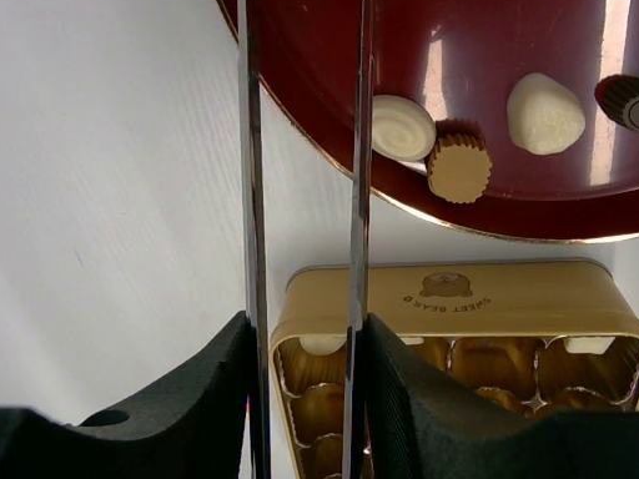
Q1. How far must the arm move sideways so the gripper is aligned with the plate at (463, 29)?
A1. Right by 6.6 cm

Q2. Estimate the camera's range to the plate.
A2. 20.3 cm

